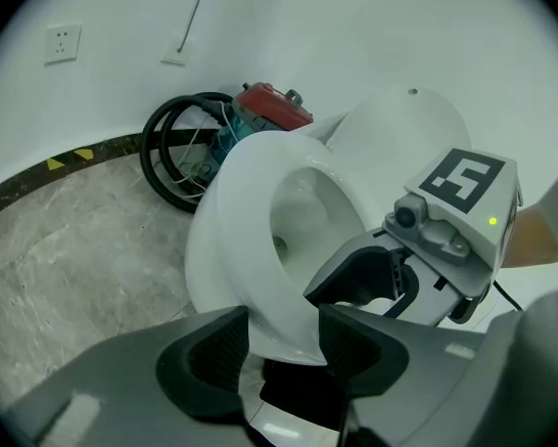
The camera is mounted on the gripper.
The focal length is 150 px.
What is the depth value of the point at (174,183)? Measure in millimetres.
507 mm

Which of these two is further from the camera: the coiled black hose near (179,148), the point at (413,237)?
the coiled black hose near (179,148)

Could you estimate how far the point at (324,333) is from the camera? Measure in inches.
3.1 in

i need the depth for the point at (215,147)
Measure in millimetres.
574 mm

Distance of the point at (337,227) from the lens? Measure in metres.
0.388 m

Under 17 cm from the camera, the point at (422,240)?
yes

